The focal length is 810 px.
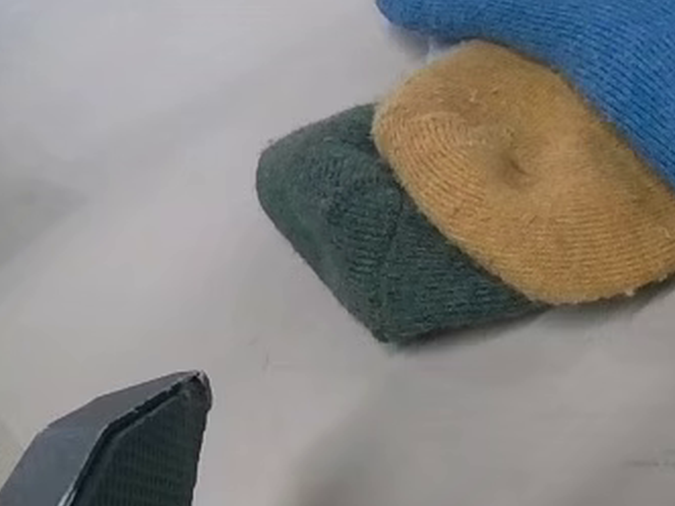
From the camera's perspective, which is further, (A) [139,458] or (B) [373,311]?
(B) [373,311]

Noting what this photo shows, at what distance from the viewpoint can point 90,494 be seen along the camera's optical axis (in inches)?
2.71

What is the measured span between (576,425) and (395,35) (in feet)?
0.37

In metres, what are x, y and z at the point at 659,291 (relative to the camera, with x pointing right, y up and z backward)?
(0.053, -0.006, -0.128)

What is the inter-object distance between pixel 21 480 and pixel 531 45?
0.12 metres

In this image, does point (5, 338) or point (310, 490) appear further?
point (5, 338)

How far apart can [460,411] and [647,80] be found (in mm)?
66

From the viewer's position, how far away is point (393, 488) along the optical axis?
12.6 cm

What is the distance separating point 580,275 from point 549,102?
0.114 feet

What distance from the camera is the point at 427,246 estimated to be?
5.57 inches

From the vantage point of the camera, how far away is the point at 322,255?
0.15m

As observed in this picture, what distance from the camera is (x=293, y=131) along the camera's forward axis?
0.616 ft

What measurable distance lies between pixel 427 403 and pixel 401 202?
1.50 inches

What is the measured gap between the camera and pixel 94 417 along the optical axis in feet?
0.27

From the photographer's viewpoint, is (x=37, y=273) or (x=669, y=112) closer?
(x=669, y=112)

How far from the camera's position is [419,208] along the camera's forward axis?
145 millimetres

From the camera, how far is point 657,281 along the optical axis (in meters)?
0.13

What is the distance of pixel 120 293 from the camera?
0.17 m

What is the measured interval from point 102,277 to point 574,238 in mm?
101

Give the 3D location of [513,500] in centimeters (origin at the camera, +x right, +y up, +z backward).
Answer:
(2.7, -3.8, -11.9)

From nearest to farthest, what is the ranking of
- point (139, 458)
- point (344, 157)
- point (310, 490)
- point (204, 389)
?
point (139, 458) → point (204, 389) → point (310, 490) → point (344, 157)

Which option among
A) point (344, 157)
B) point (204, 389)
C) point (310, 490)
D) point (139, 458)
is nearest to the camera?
point (139, 458)

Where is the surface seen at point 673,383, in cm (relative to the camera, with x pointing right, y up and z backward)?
(5.2, -2.0, -11.9)
